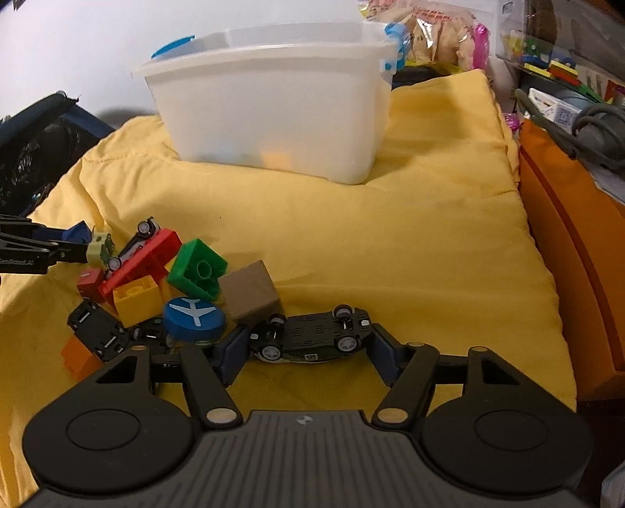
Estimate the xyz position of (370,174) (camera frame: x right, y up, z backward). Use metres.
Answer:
(0.060, 0.091, -0.282)

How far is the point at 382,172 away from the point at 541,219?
17.6 cm

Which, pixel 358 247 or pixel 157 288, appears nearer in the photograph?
pixel 157 288

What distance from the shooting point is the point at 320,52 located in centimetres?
16.5

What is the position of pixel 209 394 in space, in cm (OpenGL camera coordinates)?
(-2.5, -3.2, -6.5)

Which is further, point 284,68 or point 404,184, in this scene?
point 404,184

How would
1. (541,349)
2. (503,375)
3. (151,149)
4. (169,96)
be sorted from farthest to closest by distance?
1. (151,149)
2. (169,96)
3. (541,349)
4. (503,375)

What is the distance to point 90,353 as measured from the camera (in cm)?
14.2

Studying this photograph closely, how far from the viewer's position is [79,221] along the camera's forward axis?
0.257 metres

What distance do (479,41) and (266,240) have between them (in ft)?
1.268

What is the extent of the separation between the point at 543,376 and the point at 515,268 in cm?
9.1

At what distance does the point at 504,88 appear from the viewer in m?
0.373

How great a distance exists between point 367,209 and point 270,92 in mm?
133

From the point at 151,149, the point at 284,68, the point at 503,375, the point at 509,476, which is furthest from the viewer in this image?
the point at 151,149

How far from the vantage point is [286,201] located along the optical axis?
0.859 ft

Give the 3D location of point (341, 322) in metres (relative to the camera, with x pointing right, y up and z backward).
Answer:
(0.014, -0.028, -0.137)

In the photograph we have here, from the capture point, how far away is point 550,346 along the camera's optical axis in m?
0.139

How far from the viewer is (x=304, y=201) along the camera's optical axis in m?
0.260

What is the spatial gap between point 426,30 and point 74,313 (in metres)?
0.548

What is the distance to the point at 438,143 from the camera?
0.950 feet

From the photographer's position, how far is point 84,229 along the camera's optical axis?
0.229m

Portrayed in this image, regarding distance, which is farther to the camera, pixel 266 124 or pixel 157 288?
pixel 266 124

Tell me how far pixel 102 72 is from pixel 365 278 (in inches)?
44.30
